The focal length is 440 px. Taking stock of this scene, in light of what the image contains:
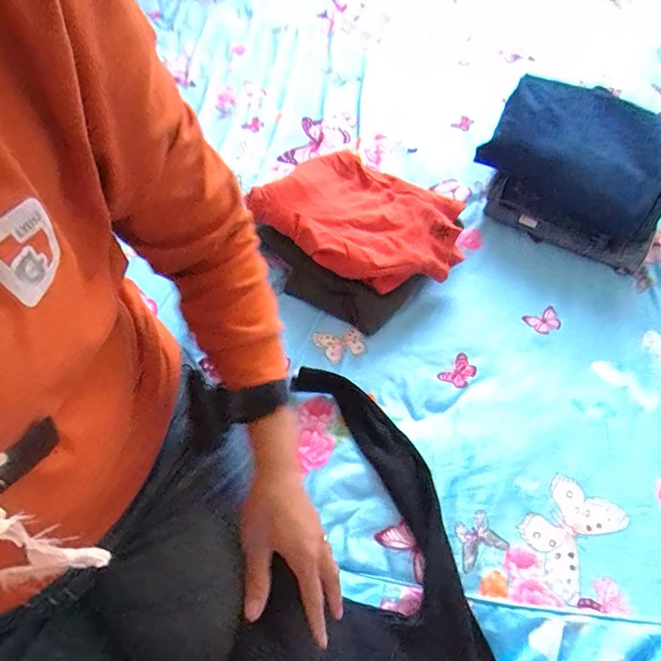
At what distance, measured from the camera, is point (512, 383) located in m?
0.595

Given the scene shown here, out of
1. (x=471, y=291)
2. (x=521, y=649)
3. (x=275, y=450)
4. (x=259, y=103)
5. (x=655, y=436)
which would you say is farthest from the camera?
(x=259, y=103)

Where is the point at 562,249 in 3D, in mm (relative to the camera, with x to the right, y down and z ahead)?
(401, -140, 763)

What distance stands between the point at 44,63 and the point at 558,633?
593 mm

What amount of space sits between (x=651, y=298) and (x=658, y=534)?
38.6 centimetres

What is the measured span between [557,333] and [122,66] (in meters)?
0.637

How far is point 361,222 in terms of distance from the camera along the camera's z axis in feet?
2.151

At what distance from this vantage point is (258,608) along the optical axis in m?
0.359

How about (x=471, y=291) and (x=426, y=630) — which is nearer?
(x=426, y=630)

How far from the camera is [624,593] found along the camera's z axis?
45.9 cm

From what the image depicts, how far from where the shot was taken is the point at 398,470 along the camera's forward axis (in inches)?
20.12

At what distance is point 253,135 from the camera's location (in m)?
0.939

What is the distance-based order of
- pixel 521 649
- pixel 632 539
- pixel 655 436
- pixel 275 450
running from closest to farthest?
pixel 275 450
pixel 521 649
pixel 632 539
pixel 655 436

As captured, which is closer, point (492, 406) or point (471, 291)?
point (492, 406)

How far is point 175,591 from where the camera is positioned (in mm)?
376

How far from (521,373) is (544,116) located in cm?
47.1

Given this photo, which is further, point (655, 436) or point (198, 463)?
point (655, 436)

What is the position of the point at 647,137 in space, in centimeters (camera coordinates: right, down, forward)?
(49.3, -30.0, 68.6)

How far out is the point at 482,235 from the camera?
77.2cm

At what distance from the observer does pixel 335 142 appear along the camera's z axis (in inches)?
35.96

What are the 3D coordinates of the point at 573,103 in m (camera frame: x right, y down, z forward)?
(0.397, -0.369, 0.718)

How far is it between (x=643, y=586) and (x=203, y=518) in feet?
1.508

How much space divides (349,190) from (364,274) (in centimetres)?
17.9
